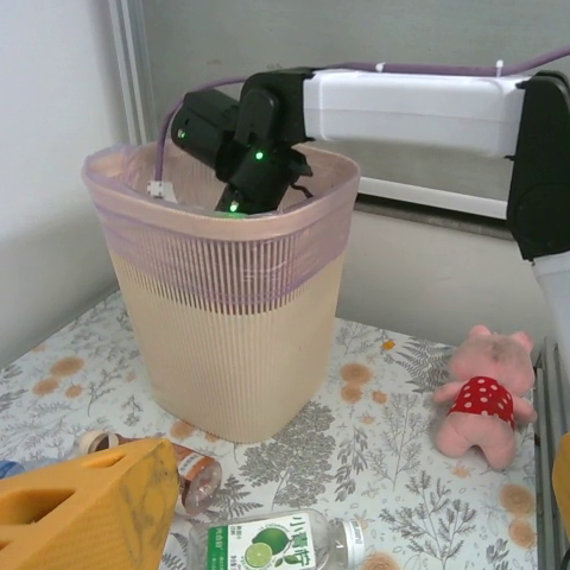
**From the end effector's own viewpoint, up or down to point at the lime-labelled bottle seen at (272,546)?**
Per the wrist feed, pointing the jaws at the lime-labelled bottle seen at (272,546) needs a move down.

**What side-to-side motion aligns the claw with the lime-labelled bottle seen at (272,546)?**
Taken left-right from the claw, the lime-labelled bottle seen at (272,546) is located 79 mm to the left.

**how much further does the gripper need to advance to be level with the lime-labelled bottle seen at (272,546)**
The fingertips would come level with the lime-labelled bottle seen at (272,546) after a forward move of 204 mm.

